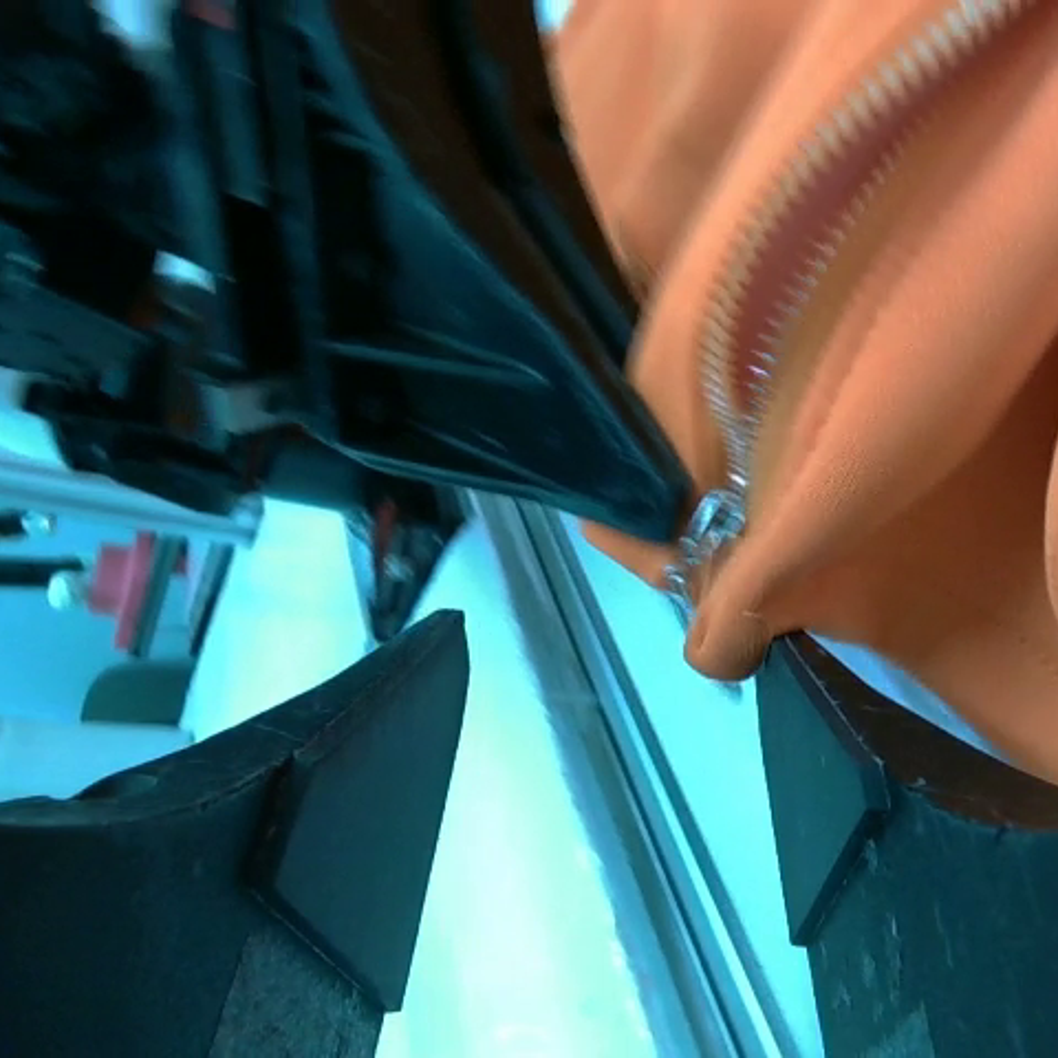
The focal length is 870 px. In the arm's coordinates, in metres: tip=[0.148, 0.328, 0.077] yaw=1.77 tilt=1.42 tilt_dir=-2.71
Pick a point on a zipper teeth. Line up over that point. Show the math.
Zipper teeth: pixel (953, 38)
Where the gripper would land: (814, 675)
Offset right in the image: about 0.085 m
Offset up in the image: about 0.051 m
Image right, in the arm's axes = (cos(yaw), sin(yaw)) = (cos(1.77), sin(1.77)) = (-0.198, 0.980)
Image up, in the arm's axes = (-sin(yaw), cos(yaw)) = (-0.980, -0.198)
Move = offset right * image right + offset up * image up = 0.085 * (-0.198, 0.980) + 0.051 * (-0.980, -0.198) = (-0.067, 0.073) m
Target = tip + move = (0.148, 0.328) + (-0.067, 0.073) = (0.081, 0.401) m
Distance to move = sqrt((-0.067)^2 + 0.073^2) = 0.099 m
Lined up to begin with (within 0.02 m)? 0.099 >= 0.02, so no
